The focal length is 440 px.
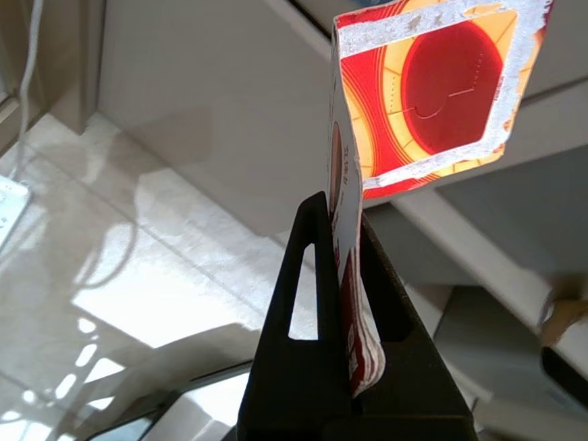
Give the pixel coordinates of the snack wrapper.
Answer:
(438, 94)

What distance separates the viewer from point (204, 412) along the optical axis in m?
0.62

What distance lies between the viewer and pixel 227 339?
89.8cm

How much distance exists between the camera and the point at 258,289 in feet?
3.06

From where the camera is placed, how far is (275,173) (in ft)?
2.08

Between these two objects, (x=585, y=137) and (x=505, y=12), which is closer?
(x=505, y=12)

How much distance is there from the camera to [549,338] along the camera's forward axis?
611 millimetres

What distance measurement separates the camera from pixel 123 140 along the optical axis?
0.85m

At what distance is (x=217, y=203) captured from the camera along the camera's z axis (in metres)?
0.89

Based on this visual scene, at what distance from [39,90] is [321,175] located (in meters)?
0.48

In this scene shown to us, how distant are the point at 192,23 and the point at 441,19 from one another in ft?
1.24

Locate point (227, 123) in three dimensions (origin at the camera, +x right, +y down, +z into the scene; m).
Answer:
(-0.088, -0.127, 0.584)

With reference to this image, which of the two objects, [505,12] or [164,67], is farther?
[164,67]

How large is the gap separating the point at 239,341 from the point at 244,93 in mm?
571

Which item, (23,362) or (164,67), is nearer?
(164,67)

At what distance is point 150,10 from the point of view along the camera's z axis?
45.7 cm

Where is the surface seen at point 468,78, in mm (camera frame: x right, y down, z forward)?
(54, -44, 137)

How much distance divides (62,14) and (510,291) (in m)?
0.68
